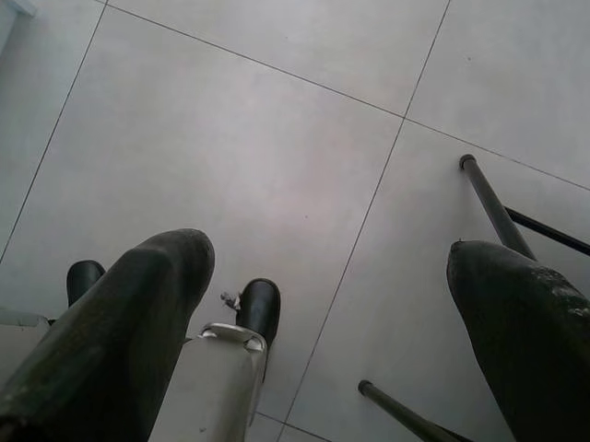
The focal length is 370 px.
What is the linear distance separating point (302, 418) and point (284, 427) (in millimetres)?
34

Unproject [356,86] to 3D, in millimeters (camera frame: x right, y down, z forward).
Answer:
(107, -229, 653)

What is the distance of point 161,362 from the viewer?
0.239 feet

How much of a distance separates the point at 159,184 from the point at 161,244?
1.966ft

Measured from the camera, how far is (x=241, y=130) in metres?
0.646

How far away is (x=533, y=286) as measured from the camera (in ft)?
0.226

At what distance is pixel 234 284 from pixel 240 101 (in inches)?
12.41

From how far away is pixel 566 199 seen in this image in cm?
65.7

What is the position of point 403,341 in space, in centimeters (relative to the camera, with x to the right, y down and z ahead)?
(18.5, 21.3, 63.8)

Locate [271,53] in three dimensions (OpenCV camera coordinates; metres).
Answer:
(-0.041, -0.284, 0.649)

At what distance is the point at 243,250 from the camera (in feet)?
2.109

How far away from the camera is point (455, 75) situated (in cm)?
65.5

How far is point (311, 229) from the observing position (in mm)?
643

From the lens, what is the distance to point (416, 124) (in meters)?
0.654

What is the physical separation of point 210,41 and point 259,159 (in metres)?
0.224

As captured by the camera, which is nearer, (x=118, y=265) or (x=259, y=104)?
(x=118, y=265)

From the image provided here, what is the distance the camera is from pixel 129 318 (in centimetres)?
6.1

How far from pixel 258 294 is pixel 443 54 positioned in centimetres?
52.3

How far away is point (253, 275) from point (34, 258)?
38.5 centimetres

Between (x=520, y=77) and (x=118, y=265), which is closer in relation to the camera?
(x=118, y=265)
